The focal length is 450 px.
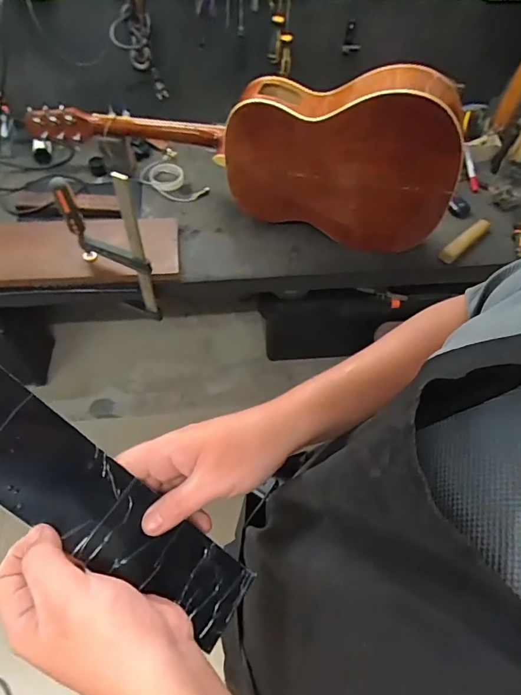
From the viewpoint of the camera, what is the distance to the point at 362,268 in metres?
1.04

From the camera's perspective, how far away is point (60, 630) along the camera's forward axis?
262 mm

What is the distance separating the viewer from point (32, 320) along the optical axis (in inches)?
69.22

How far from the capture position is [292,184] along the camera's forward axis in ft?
3.24

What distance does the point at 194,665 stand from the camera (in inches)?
11.03

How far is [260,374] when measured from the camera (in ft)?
5.71

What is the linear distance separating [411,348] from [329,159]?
2.057 feet

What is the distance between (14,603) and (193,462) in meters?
0.15

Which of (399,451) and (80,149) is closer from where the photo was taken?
(399,451)

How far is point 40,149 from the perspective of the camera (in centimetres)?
122.5

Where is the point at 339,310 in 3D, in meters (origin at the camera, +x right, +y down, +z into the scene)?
(0.265, -0.125, 1.503)

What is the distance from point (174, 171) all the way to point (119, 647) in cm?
114.6

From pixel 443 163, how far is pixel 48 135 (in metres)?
0.97

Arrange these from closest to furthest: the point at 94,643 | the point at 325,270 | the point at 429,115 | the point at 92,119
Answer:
the point at 94,643
the point at 429,115
the point at 325,270
the point at 92,119

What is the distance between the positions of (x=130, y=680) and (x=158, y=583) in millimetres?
101

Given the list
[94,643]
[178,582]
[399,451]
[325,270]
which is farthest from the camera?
[325,270]

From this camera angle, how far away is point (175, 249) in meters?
1.01

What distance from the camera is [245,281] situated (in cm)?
105.0

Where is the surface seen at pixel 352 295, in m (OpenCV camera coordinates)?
(0.296, -0.166, 1.446)

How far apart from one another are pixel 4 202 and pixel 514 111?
133.7 centimetres

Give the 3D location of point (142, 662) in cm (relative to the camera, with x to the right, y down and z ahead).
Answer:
(-6.9, 18.4, 26.4)

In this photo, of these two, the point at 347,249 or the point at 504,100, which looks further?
the point at 504,100

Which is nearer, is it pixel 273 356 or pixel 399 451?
pixel 399 451
